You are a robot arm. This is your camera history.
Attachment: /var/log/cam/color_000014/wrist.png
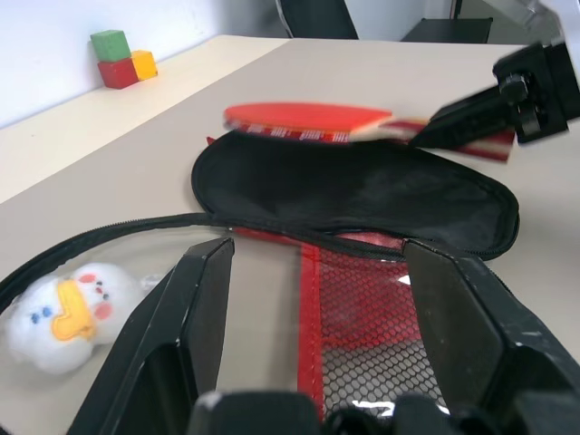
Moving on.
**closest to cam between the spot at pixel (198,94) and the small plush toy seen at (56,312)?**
small plush toy seen at (56,312)

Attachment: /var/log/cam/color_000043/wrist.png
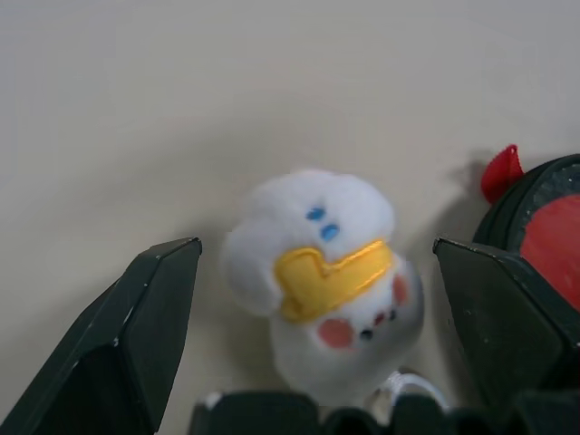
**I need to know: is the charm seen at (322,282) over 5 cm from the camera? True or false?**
True

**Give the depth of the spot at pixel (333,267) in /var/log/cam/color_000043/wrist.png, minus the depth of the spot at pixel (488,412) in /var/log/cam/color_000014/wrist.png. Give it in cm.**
2.4

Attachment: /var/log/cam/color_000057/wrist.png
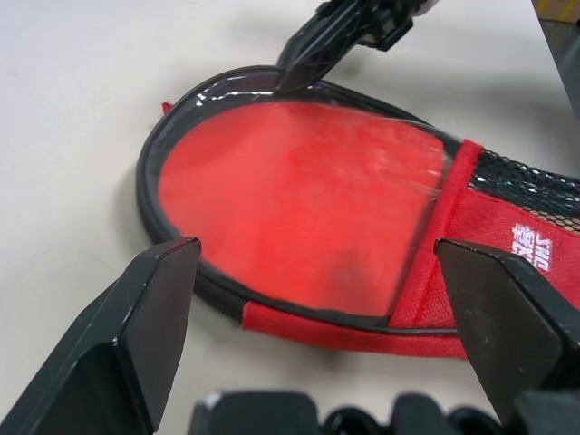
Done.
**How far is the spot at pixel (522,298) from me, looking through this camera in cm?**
6.8

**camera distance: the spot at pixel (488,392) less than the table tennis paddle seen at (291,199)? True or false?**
True

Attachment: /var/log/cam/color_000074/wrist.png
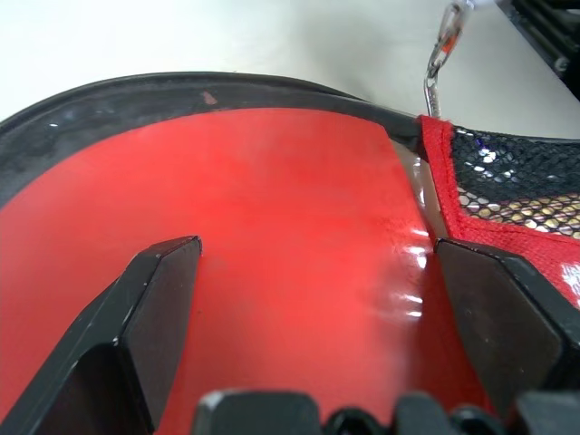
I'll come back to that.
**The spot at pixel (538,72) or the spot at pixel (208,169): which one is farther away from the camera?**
spot at pixel (538,72)

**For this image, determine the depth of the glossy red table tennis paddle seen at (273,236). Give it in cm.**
10.8

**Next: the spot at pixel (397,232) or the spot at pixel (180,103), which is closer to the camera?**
spot at pixel (397,232)

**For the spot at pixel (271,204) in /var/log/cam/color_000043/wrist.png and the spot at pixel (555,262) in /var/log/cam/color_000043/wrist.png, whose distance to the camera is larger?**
spot at pixel (555,262) in /var/log/cam/color_000043/wrist.png

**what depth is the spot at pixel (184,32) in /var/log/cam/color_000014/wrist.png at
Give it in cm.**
82.7

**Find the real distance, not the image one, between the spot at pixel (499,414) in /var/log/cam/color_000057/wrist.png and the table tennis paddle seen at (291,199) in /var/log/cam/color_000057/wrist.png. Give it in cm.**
11.6

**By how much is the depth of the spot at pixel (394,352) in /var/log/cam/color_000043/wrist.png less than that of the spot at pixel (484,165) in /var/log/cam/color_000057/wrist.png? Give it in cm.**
10.3

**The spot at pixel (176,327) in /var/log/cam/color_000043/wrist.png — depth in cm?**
7.9

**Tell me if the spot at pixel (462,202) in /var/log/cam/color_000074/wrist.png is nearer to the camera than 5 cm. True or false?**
False

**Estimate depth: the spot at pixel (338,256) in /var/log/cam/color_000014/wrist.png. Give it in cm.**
22.9

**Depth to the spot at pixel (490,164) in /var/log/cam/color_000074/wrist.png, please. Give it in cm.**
12.1

